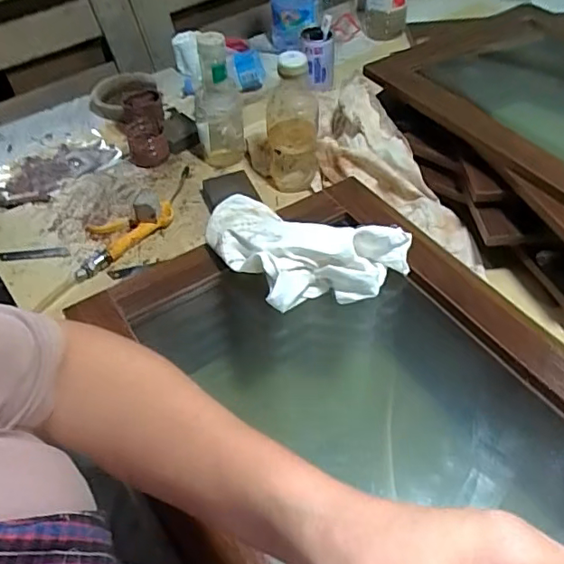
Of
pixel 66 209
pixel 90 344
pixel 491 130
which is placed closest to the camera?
pixel 90 344

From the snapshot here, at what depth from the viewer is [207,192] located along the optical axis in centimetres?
86.5

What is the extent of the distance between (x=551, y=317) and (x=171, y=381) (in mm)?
531

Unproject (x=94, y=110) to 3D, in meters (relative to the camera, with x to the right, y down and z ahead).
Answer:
(-0.359, -0.328, 1.055)

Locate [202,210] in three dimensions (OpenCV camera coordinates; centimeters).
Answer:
(-12.0, -10.9, 83.9)

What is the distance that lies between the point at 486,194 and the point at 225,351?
0.382 meters

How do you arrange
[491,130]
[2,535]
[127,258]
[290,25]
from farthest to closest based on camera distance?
[290,25] → [127,258] → [491,130] → [2,535]

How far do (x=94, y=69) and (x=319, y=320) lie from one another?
1.205 metres

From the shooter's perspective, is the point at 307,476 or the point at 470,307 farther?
the point at 470,307

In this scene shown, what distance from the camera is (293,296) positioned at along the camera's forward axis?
0.503 m

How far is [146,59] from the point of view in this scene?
147.4 centimetres

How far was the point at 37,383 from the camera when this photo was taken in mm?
317

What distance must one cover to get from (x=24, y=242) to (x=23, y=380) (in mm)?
566

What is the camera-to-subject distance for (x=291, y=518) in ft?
0.789

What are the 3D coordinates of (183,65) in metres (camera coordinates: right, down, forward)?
(-0.201, -0.444, 1.130)

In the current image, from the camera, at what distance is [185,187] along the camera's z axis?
88.4 centimetres

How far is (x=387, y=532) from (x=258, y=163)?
758 millimetres

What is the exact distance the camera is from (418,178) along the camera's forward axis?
775 mm

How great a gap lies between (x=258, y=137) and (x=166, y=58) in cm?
67.7

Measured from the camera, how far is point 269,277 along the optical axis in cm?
50.4

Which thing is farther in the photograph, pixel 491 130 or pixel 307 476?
pixel 491 130

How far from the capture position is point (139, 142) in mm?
911

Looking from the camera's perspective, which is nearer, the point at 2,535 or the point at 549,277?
the point at 2,535
